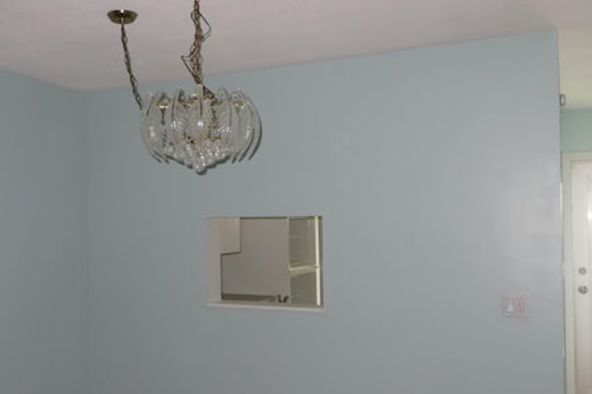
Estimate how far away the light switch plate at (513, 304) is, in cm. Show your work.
Edges: (501, 305), (528, 305)
Actual size ≈ 13.7 cm
Size in the image = 528 − 501 = 27 px
Focal length ≈ 580 px
Distance = focal length × actual size ÷ size in the image = 580 × 13.7 ÷ 27 = 294.3 cm
